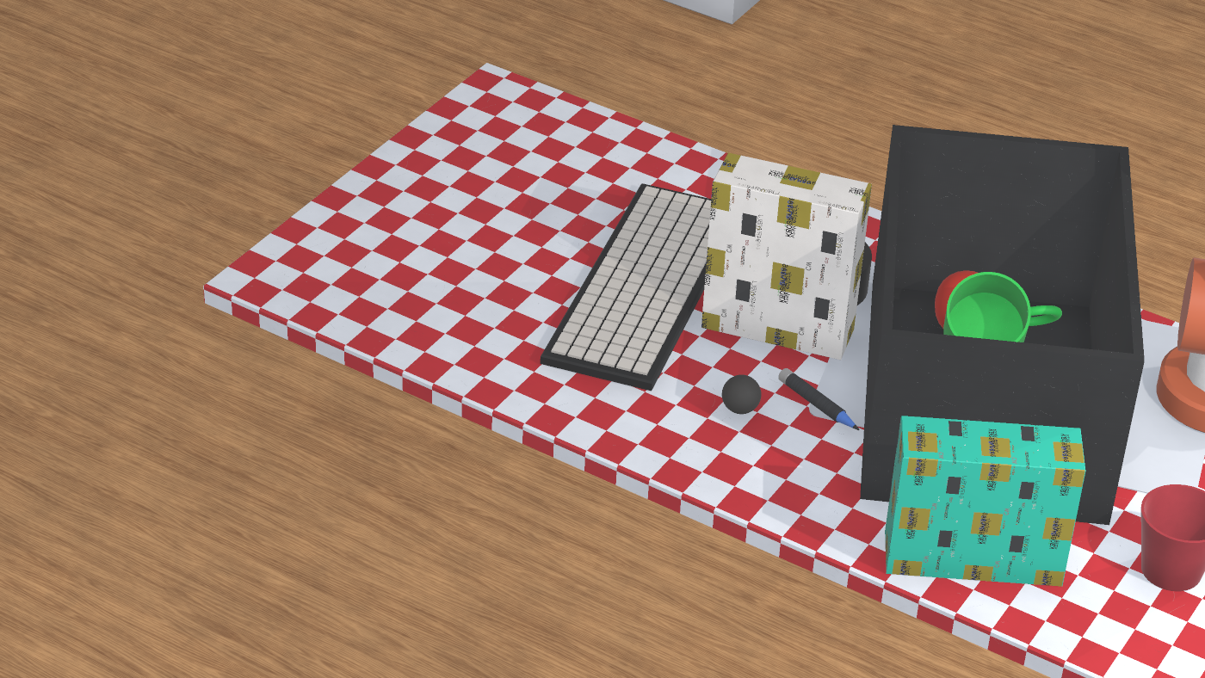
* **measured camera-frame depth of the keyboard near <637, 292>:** 9.8 ft
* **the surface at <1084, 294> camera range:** 9.8 ft
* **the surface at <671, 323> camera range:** 9.6 ft
